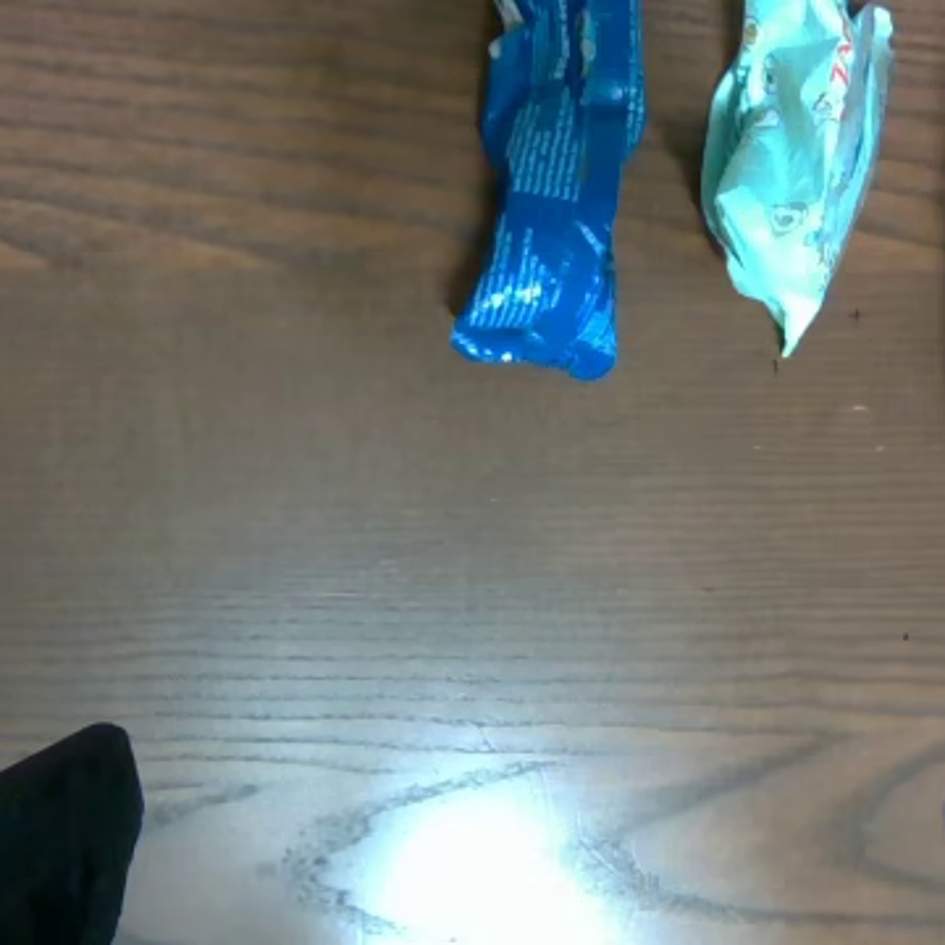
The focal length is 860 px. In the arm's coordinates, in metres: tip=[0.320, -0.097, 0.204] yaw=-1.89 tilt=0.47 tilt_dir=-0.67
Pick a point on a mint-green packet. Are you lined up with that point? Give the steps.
Mint-green packet: at (804, 87)
Where the gripper would land: (435, 558)
Gap right in the picture ≈ 0.116 m
Gap up in the picture ≈ 0.158 m
Picture right, in the arm's axes = (cos(yaw), sin(yaw)) = (cos(-1.89), sin(-1.89)) = (-0.314, -0.949)
Picture up, in the arm's axes = (-sin(yaw), cos(yaw)) = (0.949, -0.314)
Move = gap right × picture right + gap up × picture up = 0.116 × (-0.314, -0.949) + 0.158 × (0.949, -0.314) = (0.114, -0.160) m
Goal = tip + move = (0.320, -0.097) + (0.114, -0.160) = (0.434, -0.257) m
Distance to move = √(0.114² + (-0.160)²) = 0.196 m
Lined up (within 0.02 m)? 0.196 ≥ 0.02, so no
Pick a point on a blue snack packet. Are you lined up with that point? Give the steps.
Blue snack packet: at (565, 77)
Where the gripper would land: (435, 558)
Gap right in the picture ≈ 0.039 m
Gap up in the picture ≈ 0.160 m
Picture right, in the arm's axes = (cos(yaw), sin(yaw)) = (cos(-1.89), sin(-1.89)) = (-0.314, -0.949)
Picture up, in the arm's axes = (-sin(yaw), cos(yaw)) = (0.949, -0.314)
Move = gap right × picture right + gap up × picture up = 0.039 × (-0.314, -0.949) + 0.160 × (0.949, -0.314) = (0.140, -0.087) m
Goal = tip + move = (0.320, -0.097) + (0.140, -0.087) = (0.460, -0.184) m
Distance to move = √(0.140² + (-0.087)²) = 0.165 m
Lined up (within 0.02 m)? 0.165 ≥ 0.02, so no
